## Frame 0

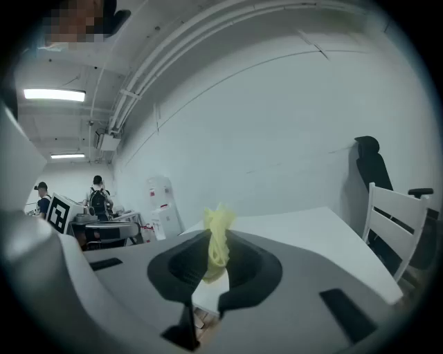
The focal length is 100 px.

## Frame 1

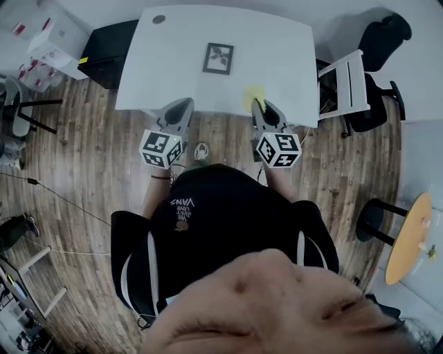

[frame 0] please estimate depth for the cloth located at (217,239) Seen from the camera, the cloth located at (217,239) lies at a depth of 9.1 centimeters.
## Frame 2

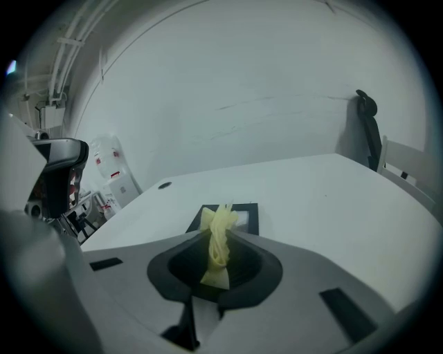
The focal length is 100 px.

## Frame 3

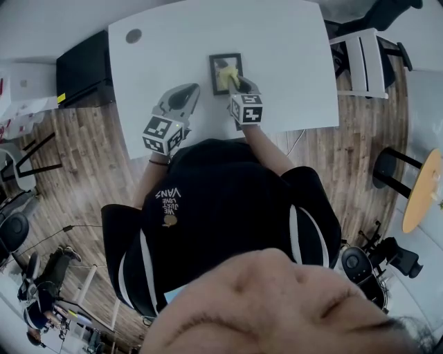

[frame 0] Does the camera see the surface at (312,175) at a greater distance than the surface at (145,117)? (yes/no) no
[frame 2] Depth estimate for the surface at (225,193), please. In camera coordinates, the surface at (225,193) has a depth of 27.5 centimeters.
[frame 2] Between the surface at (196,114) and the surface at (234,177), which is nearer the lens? The nearer to the camera, of the surface at (234,177) and the surface at (196,114), is the surface at (234,177).
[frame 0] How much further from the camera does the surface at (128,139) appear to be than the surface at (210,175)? The surface at (128,139) is more remote from the camera than the surface at (210,175) by 121.0 centimeters.
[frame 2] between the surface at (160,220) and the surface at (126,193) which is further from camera Of the pair the surface at (160,220) and the surface at (126,193), the one farther out is the surface at (126,193).
